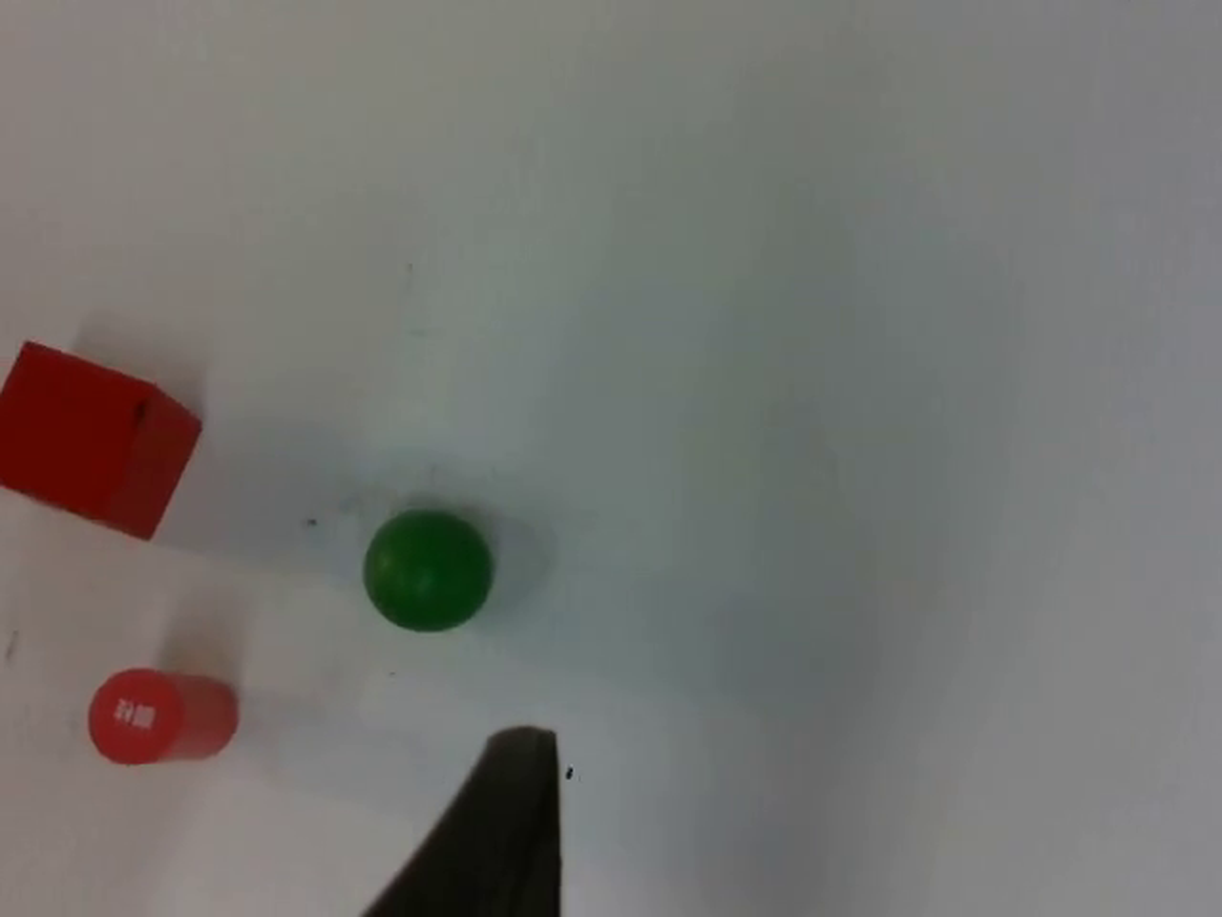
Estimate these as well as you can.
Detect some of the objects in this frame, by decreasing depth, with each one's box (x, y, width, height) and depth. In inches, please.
1. green ball: [363, 510, 132, 122], 15.4 in
2. red cube: [0, 342, 200, 199], 15.3 in
3. red cylinder: [88, 669, 151, 95], 14.1 in

